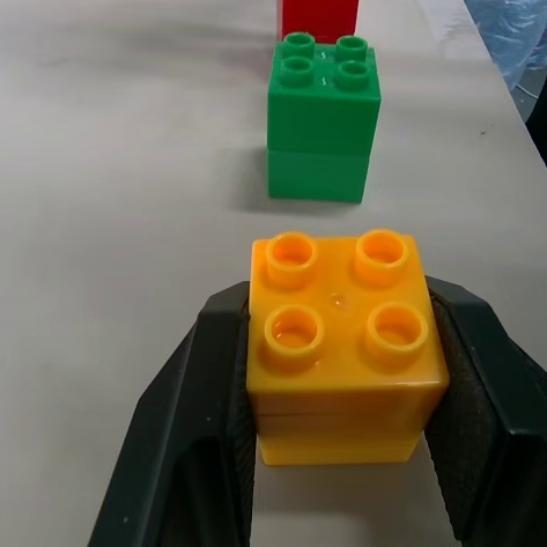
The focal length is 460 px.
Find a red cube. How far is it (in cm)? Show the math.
Location: (318, 14)
Endpoints: (281, 17), (356, 17)
Apparent span = 356 - 281 = 75 px
Real span ~ 3.0 cm
Depth = focal length * real span / apparent span = 460 * 3.0 / 75 = 18.4 cm
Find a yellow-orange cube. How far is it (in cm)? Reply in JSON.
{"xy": [339, 345], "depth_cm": 7.4}
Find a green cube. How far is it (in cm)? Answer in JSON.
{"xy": [323, 120], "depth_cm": 12.8}
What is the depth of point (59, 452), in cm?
9.3
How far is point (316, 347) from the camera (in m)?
0.070
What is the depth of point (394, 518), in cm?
8.1
